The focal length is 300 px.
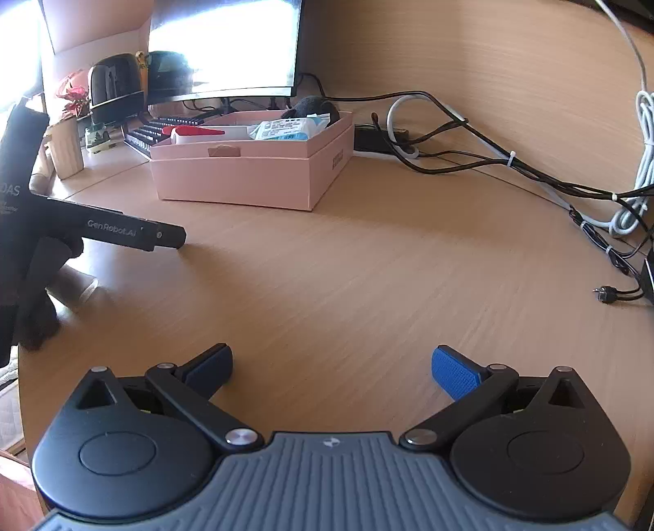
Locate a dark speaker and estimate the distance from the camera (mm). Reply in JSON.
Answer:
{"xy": [116, 88], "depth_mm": 659}

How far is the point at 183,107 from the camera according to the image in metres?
0.77

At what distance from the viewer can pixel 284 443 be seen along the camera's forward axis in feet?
0.18

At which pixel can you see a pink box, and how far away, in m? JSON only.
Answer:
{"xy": [254, 172], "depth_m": 0.269}

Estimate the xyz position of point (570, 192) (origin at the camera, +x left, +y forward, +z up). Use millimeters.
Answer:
(-296, 285, 106)

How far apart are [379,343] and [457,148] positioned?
14.56 inches

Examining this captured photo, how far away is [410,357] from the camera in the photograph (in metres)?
0.16

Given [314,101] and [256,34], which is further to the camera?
[256,34]

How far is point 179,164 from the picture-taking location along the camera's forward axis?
0.28m

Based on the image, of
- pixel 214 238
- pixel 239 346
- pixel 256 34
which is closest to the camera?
pixel 239 346

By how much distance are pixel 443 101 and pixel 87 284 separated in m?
0.50

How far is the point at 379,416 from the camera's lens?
0.13m

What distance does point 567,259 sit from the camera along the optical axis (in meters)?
0.23

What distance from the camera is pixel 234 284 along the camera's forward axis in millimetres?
204

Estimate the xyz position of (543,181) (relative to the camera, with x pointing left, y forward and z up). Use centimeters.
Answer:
(-26.9, 31.0, 12.3)

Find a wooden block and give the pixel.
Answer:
[66,150]

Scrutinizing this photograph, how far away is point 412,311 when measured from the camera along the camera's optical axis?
0.608ft

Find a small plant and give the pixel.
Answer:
[73, 95]

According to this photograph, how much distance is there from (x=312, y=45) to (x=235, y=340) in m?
0.59

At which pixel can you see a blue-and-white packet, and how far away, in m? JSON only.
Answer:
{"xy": [285, 130], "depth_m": 0.303}

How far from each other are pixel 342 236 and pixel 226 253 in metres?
0.10

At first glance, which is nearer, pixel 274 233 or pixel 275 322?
pixel 275 322
